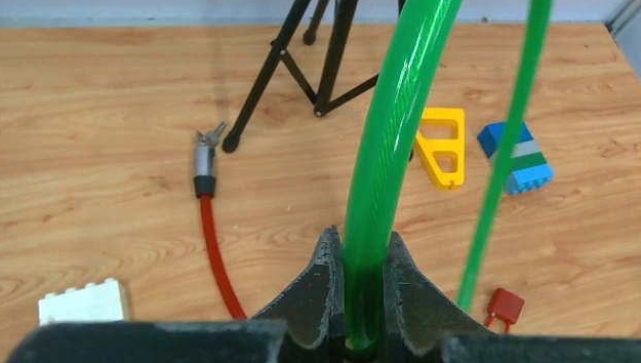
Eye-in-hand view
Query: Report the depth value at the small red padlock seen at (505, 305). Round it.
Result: 19 in
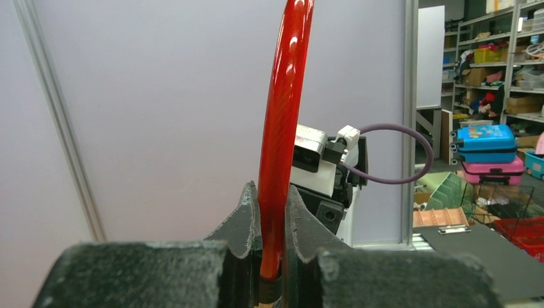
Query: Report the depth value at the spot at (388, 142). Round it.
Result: 32 in
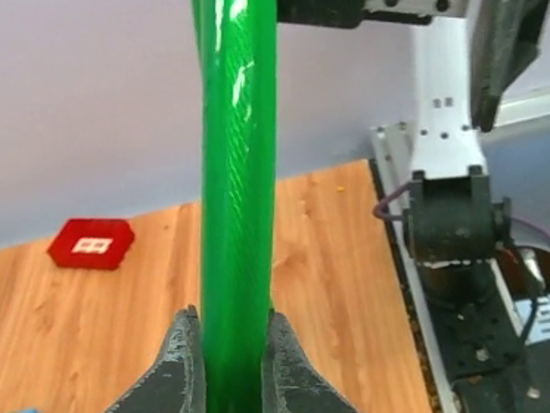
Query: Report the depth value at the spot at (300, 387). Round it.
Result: 4 in
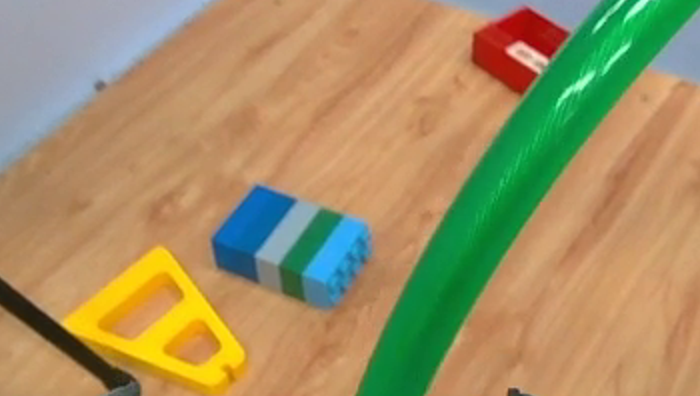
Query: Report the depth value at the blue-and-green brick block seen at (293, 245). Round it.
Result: 24 in
